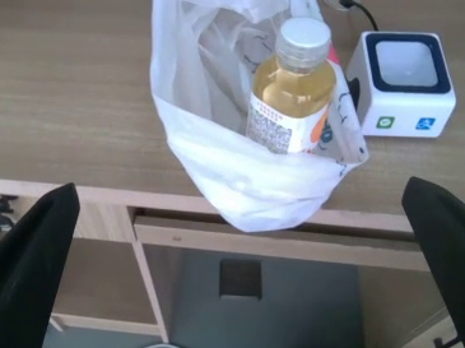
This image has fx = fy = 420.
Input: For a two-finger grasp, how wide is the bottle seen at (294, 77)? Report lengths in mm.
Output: approx. 63 mm
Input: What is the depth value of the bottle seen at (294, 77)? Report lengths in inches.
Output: approx. 13 in
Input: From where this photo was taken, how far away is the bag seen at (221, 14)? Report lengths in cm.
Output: approx. 56 cm
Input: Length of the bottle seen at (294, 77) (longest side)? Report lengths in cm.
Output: approx. 11 cm
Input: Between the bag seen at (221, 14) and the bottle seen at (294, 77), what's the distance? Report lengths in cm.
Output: approx. 29 cm
